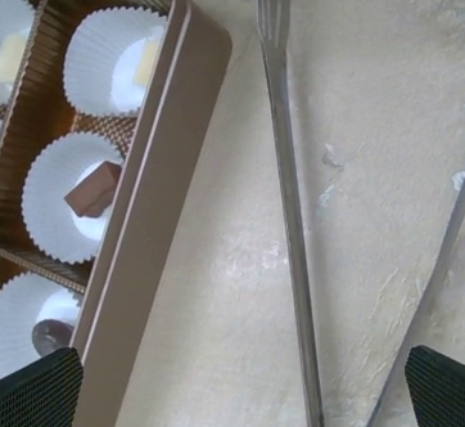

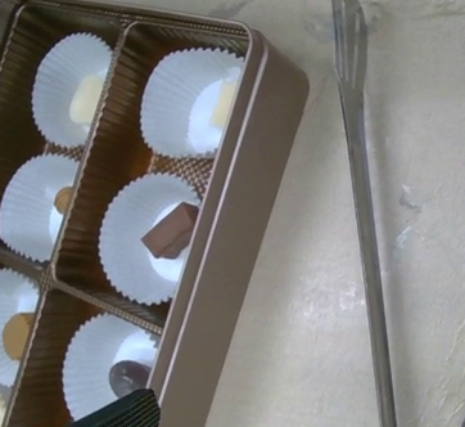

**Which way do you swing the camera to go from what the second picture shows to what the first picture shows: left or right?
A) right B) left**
A

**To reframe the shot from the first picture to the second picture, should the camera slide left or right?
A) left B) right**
A

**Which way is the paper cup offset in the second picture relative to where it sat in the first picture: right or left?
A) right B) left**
A

